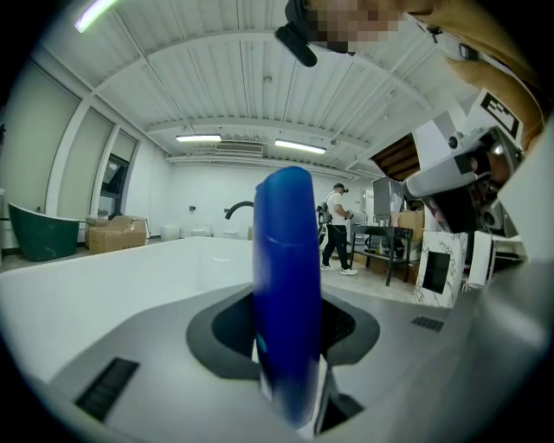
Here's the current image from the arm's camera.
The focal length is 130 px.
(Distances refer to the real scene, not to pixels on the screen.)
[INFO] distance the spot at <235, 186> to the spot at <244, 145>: 1.26 m
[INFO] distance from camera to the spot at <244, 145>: 3.07 m
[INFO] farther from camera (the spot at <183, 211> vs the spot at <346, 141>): the spot at <183, 211>
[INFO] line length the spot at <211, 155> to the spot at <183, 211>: 1.97 m
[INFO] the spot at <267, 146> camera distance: 3.40 m
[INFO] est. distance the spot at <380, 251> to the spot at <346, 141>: 2.43 m
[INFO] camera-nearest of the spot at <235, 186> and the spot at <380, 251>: the spot at <380, 251>
